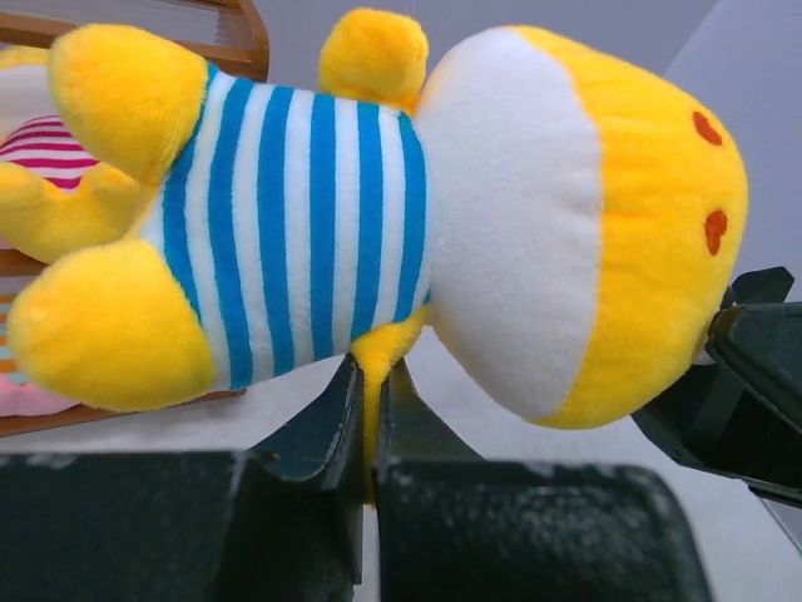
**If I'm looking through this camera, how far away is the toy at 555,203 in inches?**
Approx. 4.5 inches

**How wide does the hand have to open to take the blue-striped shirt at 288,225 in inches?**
Approx. 2.6 inches

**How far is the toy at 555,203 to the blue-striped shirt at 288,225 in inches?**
Approx. 2.4 inches

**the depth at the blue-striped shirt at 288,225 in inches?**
Approx. 4.3 inches

